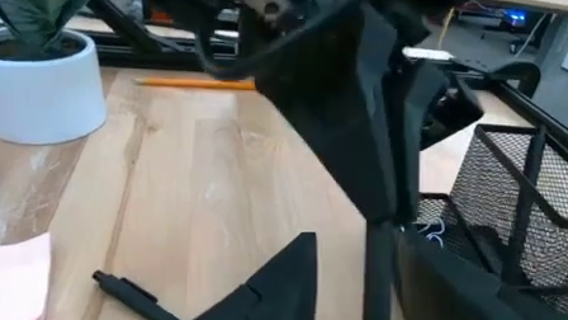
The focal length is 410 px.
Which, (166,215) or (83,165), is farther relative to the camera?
(83,165)

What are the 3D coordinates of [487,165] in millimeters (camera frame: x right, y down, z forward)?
(135, 4, 261)

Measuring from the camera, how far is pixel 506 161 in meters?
0.24

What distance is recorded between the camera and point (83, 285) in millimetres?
254

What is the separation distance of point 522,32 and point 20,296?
15.272ft

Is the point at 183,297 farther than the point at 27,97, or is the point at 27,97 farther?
the point at 27,97

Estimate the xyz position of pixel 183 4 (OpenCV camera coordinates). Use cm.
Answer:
(-3.8, -6.0, 16.4)

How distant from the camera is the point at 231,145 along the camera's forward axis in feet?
1.33

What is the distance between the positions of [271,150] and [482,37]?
4405mm

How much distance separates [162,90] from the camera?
492mm

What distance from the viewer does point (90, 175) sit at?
344 millimetres

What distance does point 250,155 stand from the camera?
39.4 cm

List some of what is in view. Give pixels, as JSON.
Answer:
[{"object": "pen", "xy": [378, 310]}]

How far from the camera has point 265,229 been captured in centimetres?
31.1

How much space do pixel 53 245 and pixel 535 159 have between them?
0.33 m

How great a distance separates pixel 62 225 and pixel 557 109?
3.35 m

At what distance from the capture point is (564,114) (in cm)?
275.5

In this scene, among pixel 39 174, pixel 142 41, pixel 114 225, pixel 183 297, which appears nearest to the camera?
pixel 183 297
